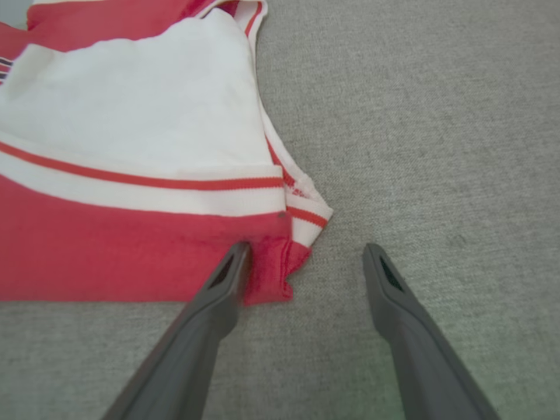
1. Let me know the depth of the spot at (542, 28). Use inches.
5.5
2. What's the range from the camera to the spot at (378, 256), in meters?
0.090
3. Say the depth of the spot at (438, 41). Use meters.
0.143
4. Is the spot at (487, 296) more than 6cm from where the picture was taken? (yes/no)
Yes
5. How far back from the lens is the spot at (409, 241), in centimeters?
9.6
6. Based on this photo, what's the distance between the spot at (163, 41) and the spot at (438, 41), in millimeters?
145
